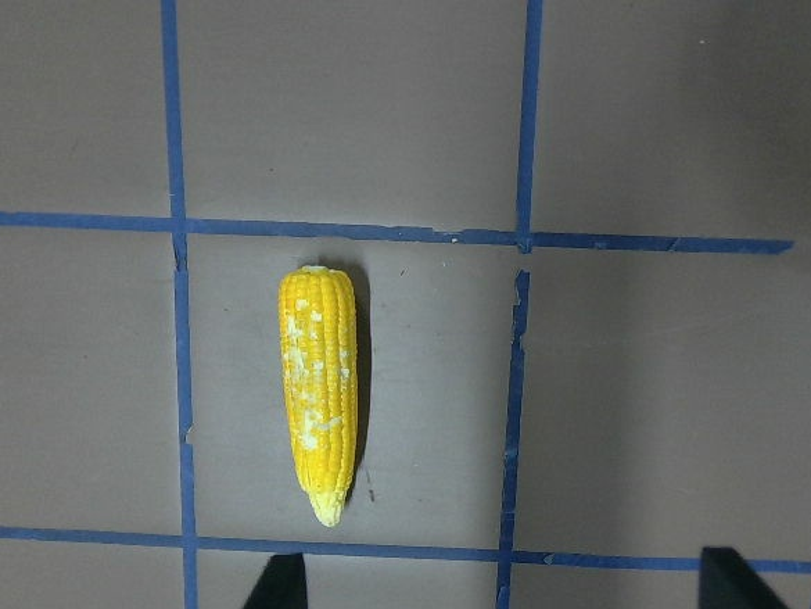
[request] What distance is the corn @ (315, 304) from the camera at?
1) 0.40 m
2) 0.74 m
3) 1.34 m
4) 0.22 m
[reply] 1)
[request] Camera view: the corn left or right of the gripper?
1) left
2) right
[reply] 1)
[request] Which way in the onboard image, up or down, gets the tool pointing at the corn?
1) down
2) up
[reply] 2)
